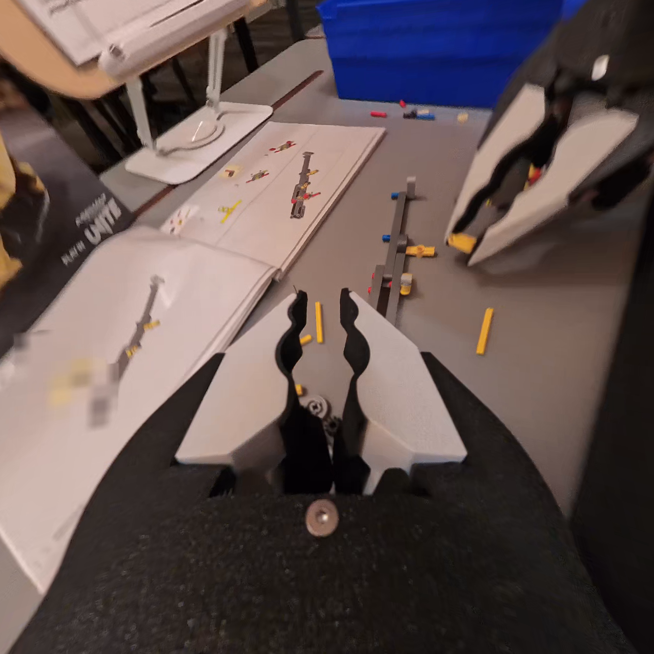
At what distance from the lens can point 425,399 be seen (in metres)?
0.08

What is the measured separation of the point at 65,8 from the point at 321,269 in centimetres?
33.2

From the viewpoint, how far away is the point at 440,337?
20.5cm

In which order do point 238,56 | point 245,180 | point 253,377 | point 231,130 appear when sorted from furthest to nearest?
point 238,56
point 231,130
point 245,180
point 253,377

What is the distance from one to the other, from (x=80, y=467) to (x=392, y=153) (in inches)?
16.90

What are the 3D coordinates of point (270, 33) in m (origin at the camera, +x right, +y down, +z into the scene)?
(-0.645, -3.332, 3.119)

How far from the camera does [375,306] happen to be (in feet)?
0.72

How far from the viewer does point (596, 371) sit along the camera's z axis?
0.17 m

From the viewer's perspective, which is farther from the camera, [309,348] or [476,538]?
[309,348]

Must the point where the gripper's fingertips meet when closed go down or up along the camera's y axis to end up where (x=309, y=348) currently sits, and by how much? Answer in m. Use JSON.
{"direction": "down", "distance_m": 0.032}

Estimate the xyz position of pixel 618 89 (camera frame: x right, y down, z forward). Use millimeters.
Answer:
(152, -124, 143)

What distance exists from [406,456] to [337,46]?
52.4cm

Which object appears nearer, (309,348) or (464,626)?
(464,626)

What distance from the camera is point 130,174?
43.2 cm

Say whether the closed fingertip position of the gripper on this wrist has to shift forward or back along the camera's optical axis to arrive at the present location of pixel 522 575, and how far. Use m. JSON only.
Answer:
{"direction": "back", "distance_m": 0.110}

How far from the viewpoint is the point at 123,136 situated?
1173 millimetres

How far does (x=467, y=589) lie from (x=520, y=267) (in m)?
0.24

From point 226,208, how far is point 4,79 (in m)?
0.20

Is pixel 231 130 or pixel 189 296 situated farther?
pixel 231 130

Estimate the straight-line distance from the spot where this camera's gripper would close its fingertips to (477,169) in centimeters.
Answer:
15.4

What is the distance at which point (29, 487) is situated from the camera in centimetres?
19.6

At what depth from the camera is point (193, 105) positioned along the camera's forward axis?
4.090 ft

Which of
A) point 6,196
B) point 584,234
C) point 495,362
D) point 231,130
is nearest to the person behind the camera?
point 495,362

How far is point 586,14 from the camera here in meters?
0.15

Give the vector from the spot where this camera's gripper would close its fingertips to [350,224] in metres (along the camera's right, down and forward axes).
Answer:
(0.024, -0.092, 0.132)

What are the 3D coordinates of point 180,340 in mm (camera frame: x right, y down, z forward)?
(-126, 11, 236)

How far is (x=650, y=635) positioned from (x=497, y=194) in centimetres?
28.2
